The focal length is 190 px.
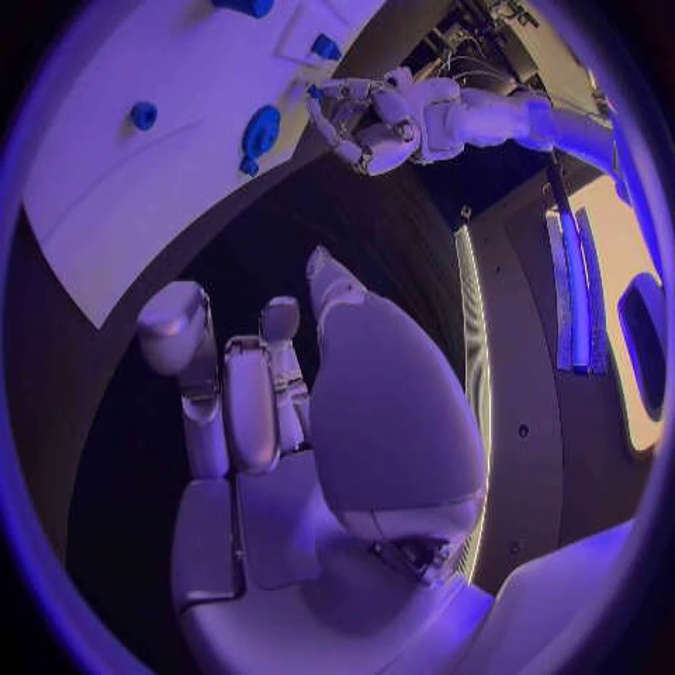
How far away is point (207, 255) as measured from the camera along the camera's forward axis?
0.253 metres

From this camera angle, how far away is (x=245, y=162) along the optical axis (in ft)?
0.621

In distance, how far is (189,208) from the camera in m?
0.160

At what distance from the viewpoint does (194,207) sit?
0.549ft

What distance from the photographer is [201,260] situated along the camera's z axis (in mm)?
245

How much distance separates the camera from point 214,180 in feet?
0.557

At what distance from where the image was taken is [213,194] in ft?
0.604

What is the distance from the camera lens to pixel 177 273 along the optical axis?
0.211 metres

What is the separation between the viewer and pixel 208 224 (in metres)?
0.233
